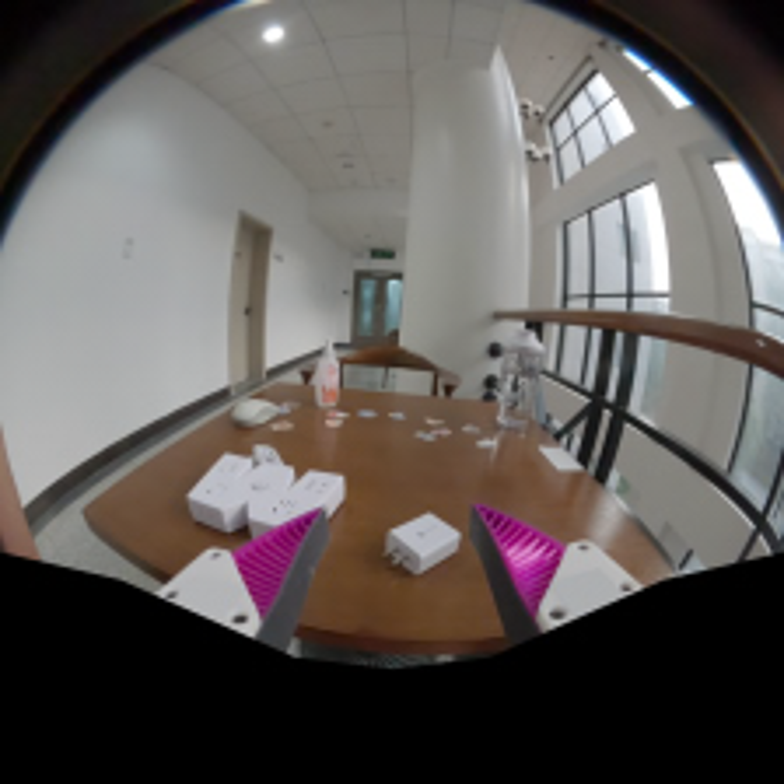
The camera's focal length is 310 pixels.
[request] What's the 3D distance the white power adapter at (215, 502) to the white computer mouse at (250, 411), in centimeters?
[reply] 29.5 cm
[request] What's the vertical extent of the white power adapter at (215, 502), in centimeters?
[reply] 3.4 cm
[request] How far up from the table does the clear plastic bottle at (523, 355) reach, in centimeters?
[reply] 18.6 cm
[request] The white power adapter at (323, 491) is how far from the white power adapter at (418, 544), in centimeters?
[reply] 10.7 cm
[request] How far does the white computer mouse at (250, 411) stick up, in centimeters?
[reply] 3.3 cm
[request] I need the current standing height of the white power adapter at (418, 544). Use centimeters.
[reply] 2.6 cm
